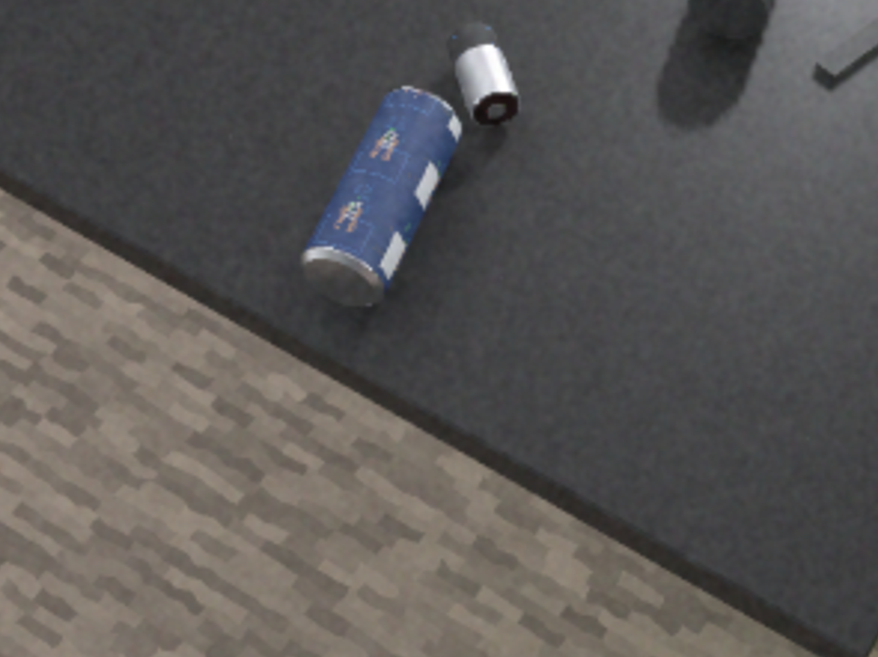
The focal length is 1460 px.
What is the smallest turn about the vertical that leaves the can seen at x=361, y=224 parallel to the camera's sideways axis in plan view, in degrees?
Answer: 69
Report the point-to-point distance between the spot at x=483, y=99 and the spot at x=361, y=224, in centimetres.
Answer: 13.4
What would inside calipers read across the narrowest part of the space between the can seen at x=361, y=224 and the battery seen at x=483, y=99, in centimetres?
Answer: 1.7
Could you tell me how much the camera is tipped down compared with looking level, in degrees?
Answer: 57
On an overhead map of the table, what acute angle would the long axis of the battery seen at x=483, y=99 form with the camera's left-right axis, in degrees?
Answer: 76
